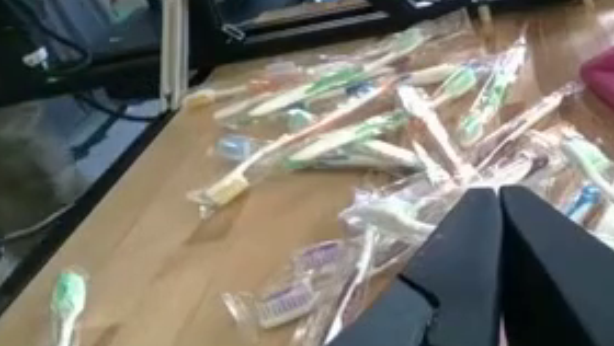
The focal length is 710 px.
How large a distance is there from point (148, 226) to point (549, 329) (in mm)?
475

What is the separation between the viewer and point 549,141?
0.415 meters

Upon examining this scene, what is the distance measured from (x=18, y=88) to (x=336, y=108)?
46.1cm

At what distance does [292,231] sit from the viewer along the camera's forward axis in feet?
1.514

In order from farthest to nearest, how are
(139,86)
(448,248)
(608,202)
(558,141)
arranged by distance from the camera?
(139,86) > (558,141) > (608,202) > (448,248)

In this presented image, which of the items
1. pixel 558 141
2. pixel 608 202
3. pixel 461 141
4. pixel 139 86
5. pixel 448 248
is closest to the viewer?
pixel 448 248

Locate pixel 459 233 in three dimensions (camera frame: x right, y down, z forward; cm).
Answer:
(1.8, 0.7, 8.5)

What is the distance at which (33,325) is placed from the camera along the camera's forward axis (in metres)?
0.461

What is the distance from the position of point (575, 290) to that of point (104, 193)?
56.2 centimetres

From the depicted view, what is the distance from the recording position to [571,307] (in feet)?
0.215

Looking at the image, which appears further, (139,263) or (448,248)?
(139,263)

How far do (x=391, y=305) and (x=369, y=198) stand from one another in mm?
353

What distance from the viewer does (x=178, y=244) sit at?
493 mm

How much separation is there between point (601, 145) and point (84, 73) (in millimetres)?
643

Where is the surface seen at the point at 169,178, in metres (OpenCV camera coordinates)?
(-0.103, 0.002, 0.587)

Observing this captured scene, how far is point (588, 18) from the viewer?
622 mm

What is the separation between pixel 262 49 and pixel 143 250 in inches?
13.91

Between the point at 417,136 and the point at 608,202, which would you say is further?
the point at 417,136

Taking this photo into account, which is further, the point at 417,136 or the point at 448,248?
the point at 417,136

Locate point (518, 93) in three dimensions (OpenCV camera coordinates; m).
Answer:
(0.165, -0.062, 0.533)

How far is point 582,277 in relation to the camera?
0.233 feet

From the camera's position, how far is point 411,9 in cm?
72.8

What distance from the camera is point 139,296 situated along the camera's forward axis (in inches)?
17.83
